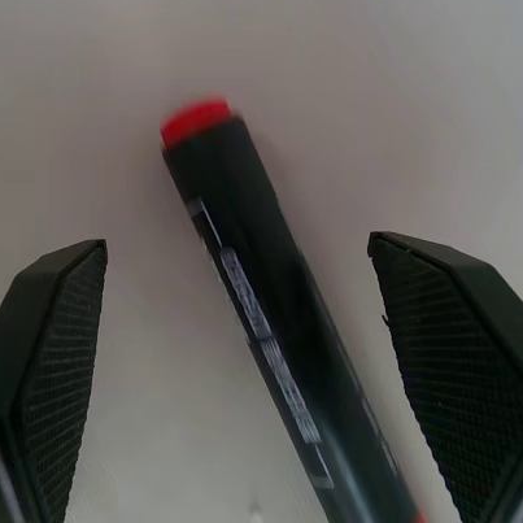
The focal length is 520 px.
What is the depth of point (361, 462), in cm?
10.9
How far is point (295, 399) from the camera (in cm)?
10.9
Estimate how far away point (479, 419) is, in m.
0.066
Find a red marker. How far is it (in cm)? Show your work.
Position in the image: (273, 316)
Edges: (248, 339), (324, 305)
Size in the image = √((324 - 248)² + (339 - 305)²) = 83 px
True size ≈ 1.8 cm
Distance = focal length · true size / size in the image = 520 · 1.8 / 83 = 11.3 cm
